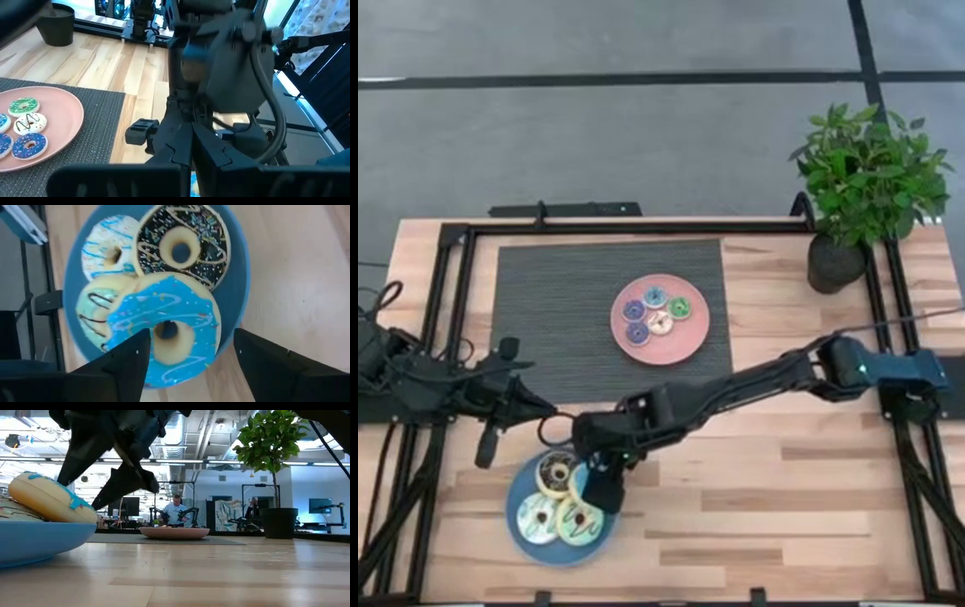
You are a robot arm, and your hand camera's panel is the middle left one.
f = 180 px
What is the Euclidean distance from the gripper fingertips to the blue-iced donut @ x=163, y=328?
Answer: 23 mm
